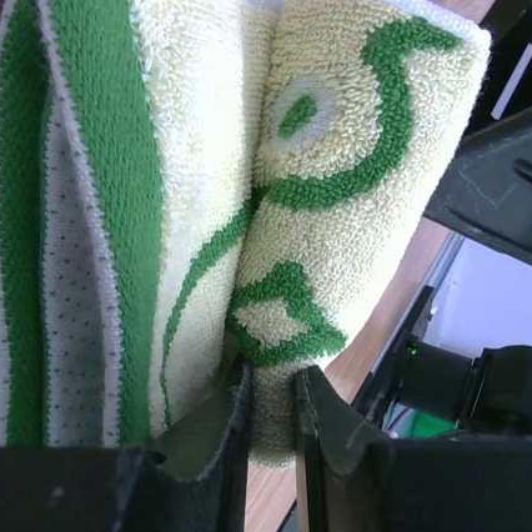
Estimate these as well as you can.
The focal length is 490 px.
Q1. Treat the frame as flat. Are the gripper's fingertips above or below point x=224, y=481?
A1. above

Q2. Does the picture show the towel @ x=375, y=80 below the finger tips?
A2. no

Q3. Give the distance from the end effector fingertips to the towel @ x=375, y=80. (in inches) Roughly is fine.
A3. approx 3 inches

